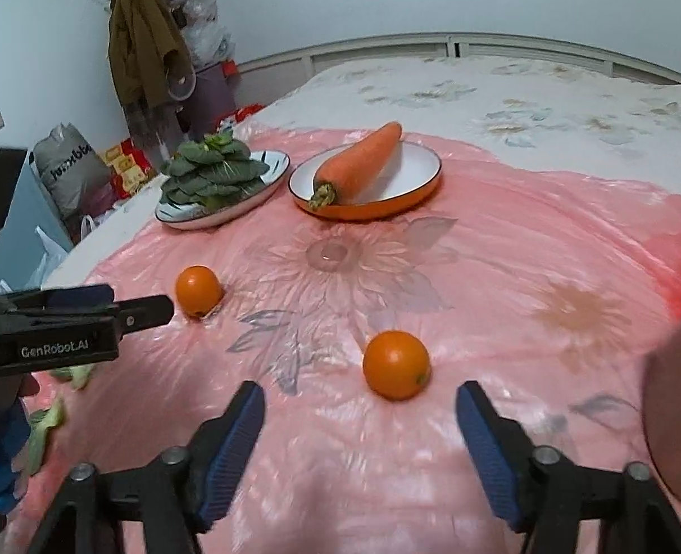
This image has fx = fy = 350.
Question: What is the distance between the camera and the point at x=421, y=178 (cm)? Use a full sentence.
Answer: The distance from the camera to the point at x=421, y=178 is 34.2 centimeters.

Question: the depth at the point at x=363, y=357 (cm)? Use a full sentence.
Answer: In this image, the depth of the point at x=363, y=357 is roughly 21.0 centimeters.

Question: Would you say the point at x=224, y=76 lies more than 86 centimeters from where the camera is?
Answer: Yes.

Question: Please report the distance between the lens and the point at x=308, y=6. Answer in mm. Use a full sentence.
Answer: Along the camera's viewing axis, the point at x=308, y=6 is 1439 millimeters out.

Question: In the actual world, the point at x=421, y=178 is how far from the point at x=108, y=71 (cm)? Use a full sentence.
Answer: The point at x=421, y=178 and the point at x=108, y=71 are 184.1 centimeters apart.

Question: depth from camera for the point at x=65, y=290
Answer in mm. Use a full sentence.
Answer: The point at x=65, y=290 sits 194 millimeters from the camera.

